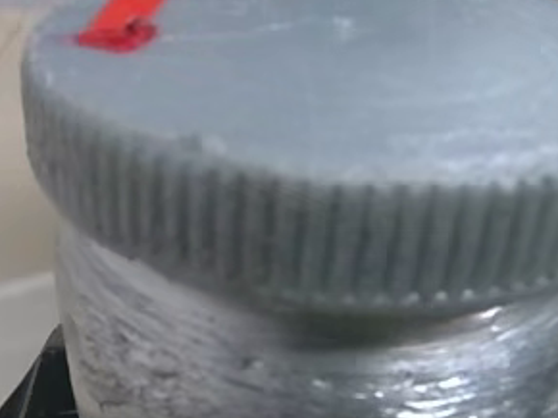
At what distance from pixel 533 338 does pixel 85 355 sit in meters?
0.033

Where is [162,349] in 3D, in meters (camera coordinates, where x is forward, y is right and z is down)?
(0.054, -0.008, 0.010)

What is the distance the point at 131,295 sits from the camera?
54mm

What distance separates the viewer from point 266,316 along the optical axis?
52 mm

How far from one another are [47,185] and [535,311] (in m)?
0.036

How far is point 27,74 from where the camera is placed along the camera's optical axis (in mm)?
58

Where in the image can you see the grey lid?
[345, 122]

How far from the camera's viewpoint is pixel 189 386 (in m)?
0.053

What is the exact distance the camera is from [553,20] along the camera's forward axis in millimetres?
69

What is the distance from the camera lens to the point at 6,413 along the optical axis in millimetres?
68

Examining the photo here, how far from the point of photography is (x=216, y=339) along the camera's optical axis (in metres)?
0.052

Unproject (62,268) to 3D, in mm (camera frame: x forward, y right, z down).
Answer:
(59, -17, 5)

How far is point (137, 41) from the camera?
0.201 feet
